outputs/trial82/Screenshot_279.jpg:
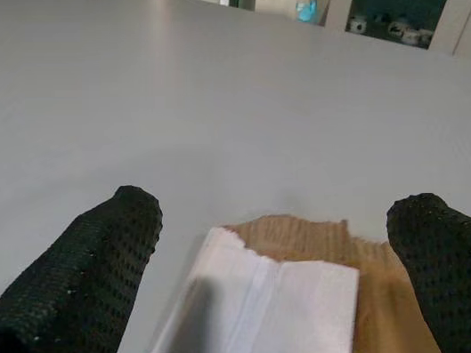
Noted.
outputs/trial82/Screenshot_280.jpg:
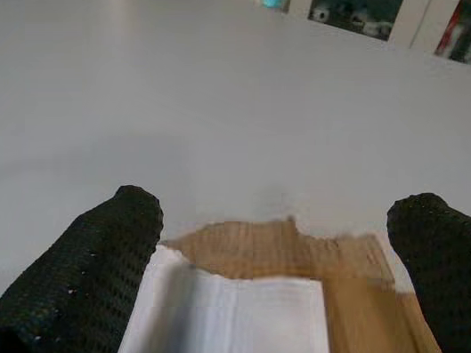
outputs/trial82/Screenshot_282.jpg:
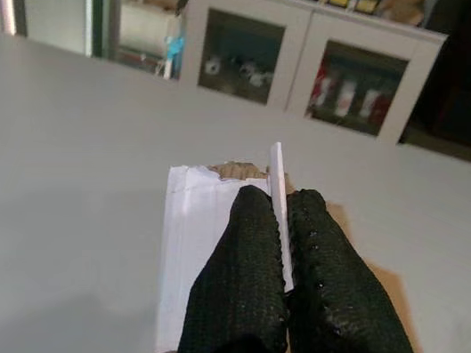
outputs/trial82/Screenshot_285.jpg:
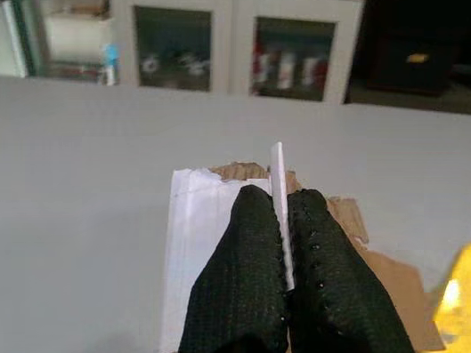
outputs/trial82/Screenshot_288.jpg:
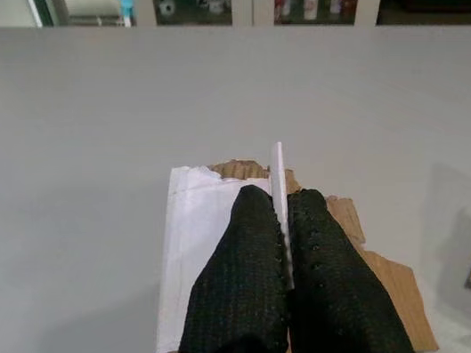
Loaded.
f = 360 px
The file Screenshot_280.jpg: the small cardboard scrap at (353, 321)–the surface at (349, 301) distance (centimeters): 0.9
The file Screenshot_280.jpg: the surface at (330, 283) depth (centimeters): 14.0
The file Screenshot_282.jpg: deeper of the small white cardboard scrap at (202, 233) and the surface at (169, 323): small white cardboard scrap at (202, 233)
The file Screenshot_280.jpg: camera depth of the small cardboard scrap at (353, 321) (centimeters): 12.6
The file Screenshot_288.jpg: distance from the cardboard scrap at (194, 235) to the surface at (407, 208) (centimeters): 16.7
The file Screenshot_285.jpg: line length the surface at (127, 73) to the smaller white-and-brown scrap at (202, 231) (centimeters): 106.2
